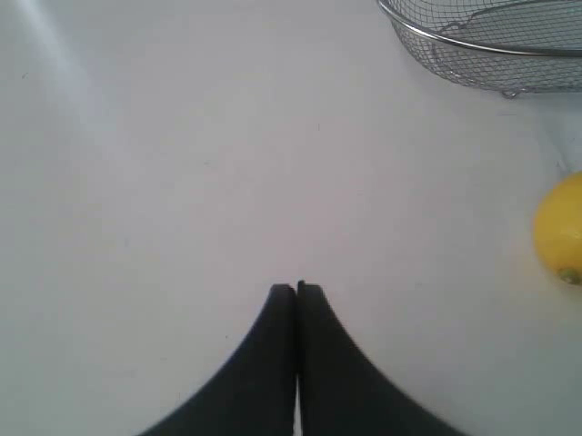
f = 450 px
In the gripper's forward direction, the gap from the tips to the basket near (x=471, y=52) measures 0.189 metres.
Pointing the fingers straight at the basket calls for a shift of 0.109 metres right and 0.058 metres up.
From the fingertips, the distance to the lemon comes to 0.153 metres.
